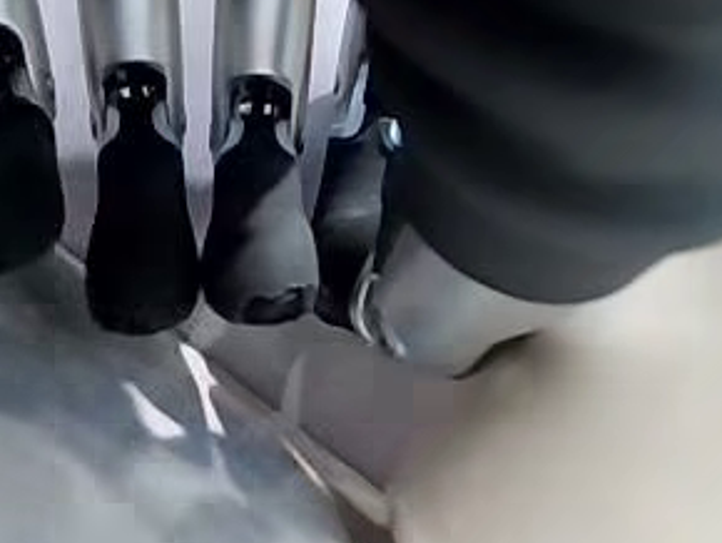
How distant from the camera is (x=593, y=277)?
88mm

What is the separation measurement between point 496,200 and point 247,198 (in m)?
0.048

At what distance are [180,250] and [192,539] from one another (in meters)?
0.041

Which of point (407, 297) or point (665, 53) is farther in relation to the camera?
point (407, 297)

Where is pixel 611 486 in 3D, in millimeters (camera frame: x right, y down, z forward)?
(33, 29, 117)

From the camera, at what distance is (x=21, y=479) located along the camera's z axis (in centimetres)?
6.0

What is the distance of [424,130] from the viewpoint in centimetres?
7.7

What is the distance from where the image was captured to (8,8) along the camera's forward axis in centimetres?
10.5

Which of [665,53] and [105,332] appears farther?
[105,332]

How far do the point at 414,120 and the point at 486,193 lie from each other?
0.034ft

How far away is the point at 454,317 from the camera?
0.103 metres

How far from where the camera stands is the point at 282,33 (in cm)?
11.6

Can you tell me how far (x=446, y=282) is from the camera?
0.321 ft

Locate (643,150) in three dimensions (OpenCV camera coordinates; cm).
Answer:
(2.3, -1.0, 6.8)

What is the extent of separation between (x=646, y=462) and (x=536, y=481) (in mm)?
27

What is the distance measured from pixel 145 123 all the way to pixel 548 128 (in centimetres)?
7.6

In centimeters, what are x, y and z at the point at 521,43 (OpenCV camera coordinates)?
(1.3, -1.8, 6.4)

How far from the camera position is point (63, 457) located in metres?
0.067

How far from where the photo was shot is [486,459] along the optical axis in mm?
107
